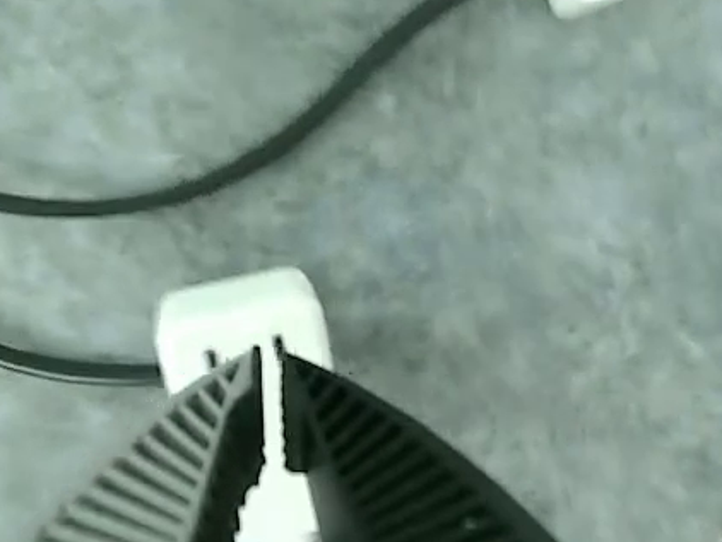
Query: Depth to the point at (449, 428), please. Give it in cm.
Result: 17.3 centimetres
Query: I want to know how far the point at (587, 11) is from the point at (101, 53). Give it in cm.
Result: 10.7 centimetres
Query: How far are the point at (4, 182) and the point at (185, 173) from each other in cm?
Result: 3.7 centimetres
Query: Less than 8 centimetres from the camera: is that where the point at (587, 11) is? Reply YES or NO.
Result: NO
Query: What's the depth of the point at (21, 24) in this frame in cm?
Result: 15.6 centimetres
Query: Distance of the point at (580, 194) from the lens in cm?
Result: 17.5 centimetres
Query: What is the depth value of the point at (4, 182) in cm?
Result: 15.7 centimetres
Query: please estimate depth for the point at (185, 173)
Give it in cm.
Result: 16.2 centimetres
